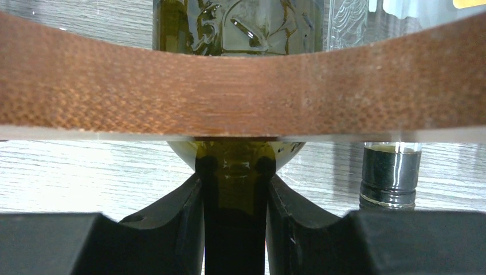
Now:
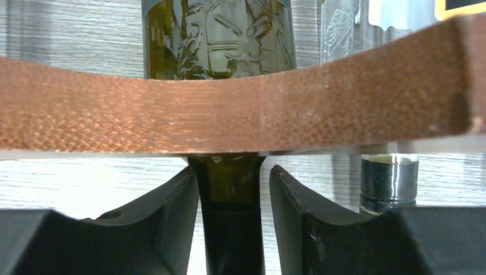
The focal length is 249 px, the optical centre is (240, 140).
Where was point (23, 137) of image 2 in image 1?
moved
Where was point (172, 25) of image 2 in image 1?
out of view
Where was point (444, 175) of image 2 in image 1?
[440, 166]
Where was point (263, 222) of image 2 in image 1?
hidden
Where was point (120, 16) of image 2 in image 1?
out of view
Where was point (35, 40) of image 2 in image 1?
out of view
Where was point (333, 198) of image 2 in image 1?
[332, 186]
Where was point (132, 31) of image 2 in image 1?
out of view
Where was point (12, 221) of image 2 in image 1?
on the gripper
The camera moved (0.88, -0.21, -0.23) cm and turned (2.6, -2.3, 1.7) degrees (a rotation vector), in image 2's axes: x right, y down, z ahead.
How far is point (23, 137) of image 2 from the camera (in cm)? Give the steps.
Match in image 1: it moved, so can't triangulate
Depth ~ 4.1 cm
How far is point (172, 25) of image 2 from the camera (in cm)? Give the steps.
Match in image 1: out of view, so can't triangulate
Depth ~ 10.5 cm
